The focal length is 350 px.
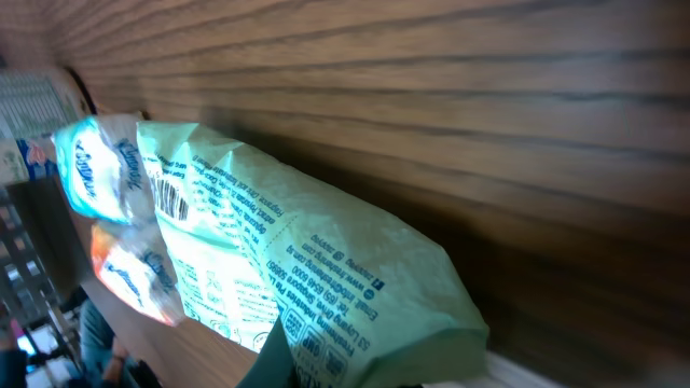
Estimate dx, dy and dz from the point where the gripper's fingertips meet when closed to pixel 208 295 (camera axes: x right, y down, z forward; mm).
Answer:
(-45, 0, 22)

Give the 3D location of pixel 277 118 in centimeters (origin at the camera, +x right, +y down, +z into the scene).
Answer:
(-1.9, -2.2, 10.4)

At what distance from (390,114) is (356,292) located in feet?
0.127

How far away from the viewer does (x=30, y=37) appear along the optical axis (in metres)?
0.265

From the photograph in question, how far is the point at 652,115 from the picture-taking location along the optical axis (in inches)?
1.93

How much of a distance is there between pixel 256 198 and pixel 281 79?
35mm

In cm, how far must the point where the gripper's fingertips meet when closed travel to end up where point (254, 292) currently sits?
2.7

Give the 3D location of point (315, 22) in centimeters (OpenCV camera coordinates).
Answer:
(-0.6, -4.0, 8.3)

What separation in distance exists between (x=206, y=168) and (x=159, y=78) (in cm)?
7.4

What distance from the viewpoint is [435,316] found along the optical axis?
63mm

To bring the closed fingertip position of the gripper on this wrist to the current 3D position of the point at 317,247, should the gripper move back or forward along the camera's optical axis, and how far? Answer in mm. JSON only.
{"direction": "back", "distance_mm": 22}

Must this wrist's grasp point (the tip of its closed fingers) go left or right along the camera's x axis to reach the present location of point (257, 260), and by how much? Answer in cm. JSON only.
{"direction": "left", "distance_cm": 2.0}

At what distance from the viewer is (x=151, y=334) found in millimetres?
358

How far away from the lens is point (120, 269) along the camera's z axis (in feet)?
0.533

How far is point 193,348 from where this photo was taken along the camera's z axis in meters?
0.261

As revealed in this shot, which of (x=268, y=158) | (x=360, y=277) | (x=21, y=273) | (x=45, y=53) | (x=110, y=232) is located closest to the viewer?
(x=360, y=277)

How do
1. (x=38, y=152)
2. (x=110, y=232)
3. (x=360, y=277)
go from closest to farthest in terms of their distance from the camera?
1. (x=360, y=277)
2. (x=110, y=232)
3. (x=38, y=152)

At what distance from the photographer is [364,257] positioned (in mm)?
69

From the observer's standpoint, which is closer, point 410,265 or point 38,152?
point 410,265

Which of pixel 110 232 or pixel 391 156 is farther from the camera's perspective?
pixel 110 232

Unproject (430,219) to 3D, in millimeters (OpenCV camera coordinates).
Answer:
(20, 6, 80)

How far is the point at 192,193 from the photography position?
10.5 cm

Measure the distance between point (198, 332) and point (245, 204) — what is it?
190 mm

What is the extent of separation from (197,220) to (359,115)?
0.060 m

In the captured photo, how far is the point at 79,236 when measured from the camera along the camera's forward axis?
18.43 inches

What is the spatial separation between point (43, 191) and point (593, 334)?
55.5 centimetres

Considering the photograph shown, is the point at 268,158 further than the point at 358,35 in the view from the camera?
Yes
